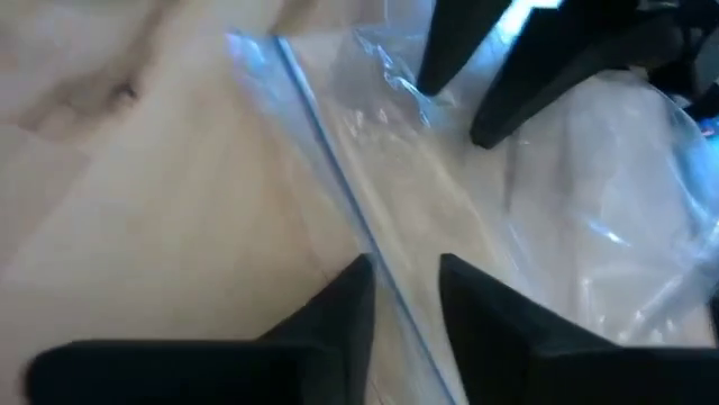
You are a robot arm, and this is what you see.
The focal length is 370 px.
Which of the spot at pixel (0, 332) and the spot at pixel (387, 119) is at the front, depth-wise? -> The spot at pixel (0, 332).
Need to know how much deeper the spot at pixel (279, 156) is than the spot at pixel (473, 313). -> 0.040 meters.
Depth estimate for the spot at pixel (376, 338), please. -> 0.108 meters.
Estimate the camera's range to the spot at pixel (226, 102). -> 0.113 meters.
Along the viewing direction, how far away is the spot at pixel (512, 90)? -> 0.159 meters.
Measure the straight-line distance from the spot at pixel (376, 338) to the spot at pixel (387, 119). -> 0.080 meters.
